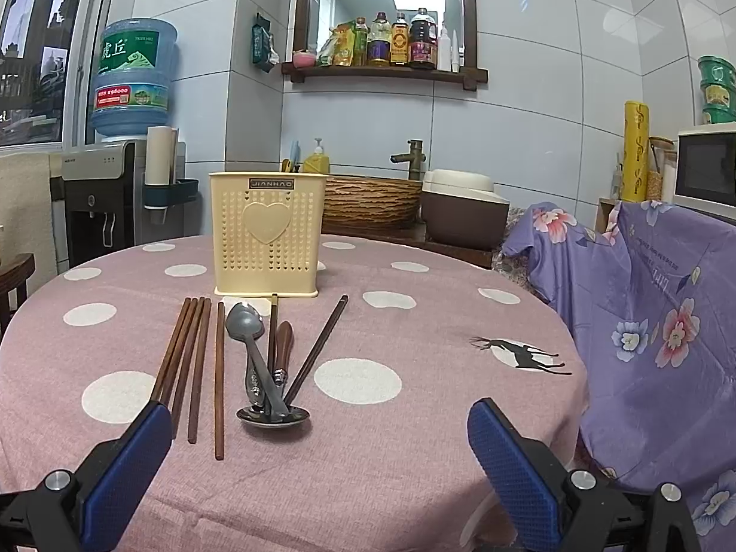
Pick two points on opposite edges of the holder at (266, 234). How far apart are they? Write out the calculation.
Physical span ≈ 12.9 cm
Edges: (214, 234), (320, 234)
Span in the image = 320 - 214 = 106 px
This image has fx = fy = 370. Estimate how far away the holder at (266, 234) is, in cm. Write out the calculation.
Depth = focal length × physical span / span in the image = 370 × 12.9 / 106 = 45.0 cm
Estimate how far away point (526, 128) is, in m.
1.08
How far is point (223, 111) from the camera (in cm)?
100.6
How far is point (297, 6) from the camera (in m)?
1.14
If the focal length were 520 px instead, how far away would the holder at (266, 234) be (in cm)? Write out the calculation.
Depth = focal length × physical span / span in the image = 520 × 12.9 / 106 = 63.3 cm
